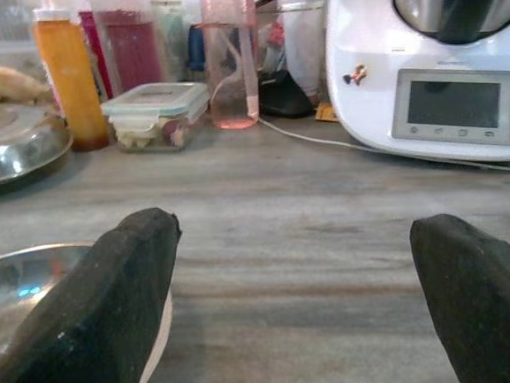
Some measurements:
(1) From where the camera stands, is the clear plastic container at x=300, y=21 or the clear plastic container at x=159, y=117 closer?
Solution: the clear plastic container at x=159, y=117
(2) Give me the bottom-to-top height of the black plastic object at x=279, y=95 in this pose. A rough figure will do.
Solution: 6 cm
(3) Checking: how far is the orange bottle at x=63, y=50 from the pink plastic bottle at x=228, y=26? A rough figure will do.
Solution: 21 cm
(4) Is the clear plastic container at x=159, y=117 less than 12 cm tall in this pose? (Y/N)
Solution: Y
